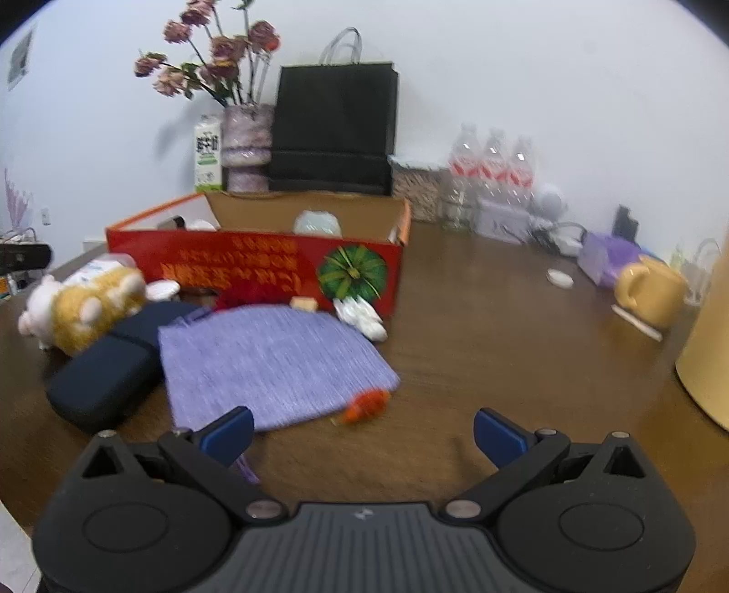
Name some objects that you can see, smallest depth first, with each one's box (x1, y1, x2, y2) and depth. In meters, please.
1. black case: [46, 302, 198, 433]; 0.162 m
2. small orange object: [335, 389, 390, 424]; 0.204 m
3. purple cloth: [159, 305, 399, 431]; 0.215 m
4. crumpled white tissue: [333, 296, 387, 342]; 0.266 m
5. red cardboard box: [106, 192, 410, 316]; 0.287 m
6. purple box: [578, 233, 643, 288]; 0.455 m
7. black case: [269, 62, 398, 195]; 0.610 m
8. clear plastic bottle: [439, 124, 482, 230]; 0.628 m
9. clear plastic bottle: [505, 136, 534, 209]; 0.633 m
10. clear plastic bottle: [479, 128, 508, 203]; 0.640 m
11. flower vase: [221, 104, 273, 192]; 0.659 m
12. milk carton: [195, 115, 223, 192]; 0.718 m

